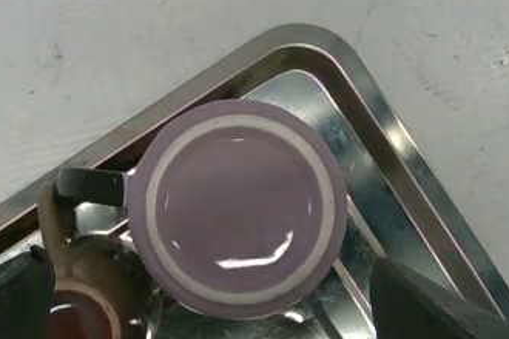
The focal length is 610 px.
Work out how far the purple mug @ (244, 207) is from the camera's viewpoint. about 22.3 centimeters
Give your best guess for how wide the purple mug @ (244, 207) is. about 8.1 centimeters
